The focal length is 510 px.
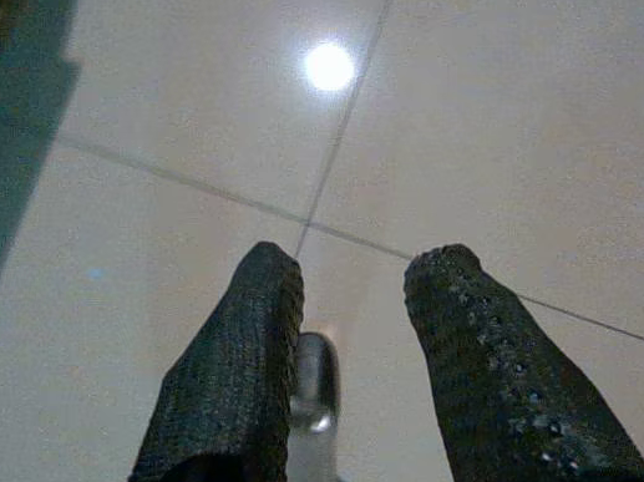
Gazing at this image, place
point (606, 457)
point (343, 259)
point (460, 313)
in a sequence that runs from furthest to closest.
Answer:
point (343, 259)
point (460, 313)
point (606, 457)

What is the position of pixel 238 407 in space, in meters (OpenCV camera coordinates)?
(-0.010, 0.020, 0.061)

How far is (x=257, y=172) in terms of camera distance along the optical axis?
26.02 inches

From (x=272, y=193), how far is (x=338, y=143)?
10.9cm

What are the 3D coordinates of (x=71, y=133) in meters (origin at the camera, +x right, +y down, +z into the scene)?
(-0.325, -0.139, 0.651)

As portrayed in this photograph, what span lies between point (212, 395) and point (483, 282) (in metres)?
0.048

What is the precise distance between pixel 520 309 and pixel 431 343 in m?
0.018

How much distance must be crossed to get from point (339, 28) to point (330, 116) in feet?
0.396

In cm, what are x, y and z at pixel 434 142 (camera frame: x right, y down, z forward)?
(14.7, -12.9, 66.4)

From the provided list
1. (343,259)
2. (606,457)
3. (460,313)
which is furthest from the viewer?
(343,259)

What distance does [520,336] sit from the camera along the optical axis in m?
0.071

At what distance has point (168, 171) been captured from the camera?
65.8 cm

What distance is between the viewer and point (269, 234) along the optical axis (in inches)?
25.31

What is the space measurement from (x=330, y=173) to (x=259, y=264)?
581 mm

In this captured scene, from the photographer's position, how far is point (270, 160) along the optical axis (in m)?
0.663

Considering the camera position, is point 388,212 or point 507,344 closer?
point 507,344

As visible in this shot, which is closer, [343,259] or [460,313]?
[460,313]

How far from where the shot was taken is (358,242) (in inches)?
25.45

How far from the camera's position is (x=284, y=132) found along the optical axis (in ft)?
2.190

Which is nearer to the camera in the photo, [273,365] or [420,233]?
[273,365]

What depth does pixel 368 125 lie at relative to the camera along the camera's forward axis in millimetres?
669

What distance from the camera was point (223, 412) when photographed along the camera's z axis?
0.061m

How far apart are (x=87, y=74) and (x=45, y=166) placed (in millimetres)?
133
